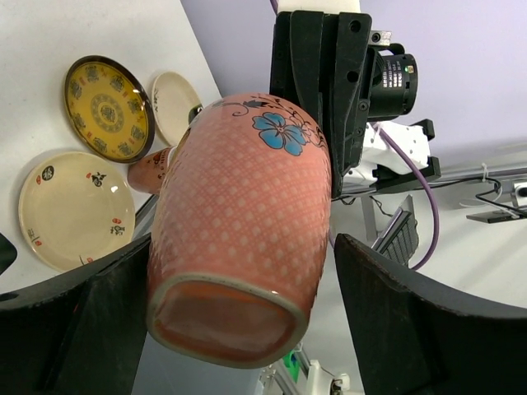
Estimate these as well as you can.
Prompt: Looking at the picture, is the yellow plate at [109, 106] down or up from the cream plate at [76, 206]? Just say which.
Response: Up

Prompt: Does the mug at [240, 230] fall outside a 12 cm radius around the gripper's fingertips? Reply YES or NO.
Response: NO

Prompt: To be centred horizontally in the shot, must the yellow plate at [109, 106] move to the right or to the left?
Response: Right

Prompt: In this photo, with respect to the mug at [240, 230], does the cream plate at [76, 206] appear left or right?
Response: Left

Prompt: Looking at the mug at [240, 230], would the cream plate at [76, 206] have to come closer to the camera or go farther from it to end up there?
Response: Closer

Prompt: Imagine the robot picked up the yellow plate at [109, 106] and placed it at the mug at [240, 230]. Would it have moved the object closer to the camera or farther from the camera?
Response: Closer

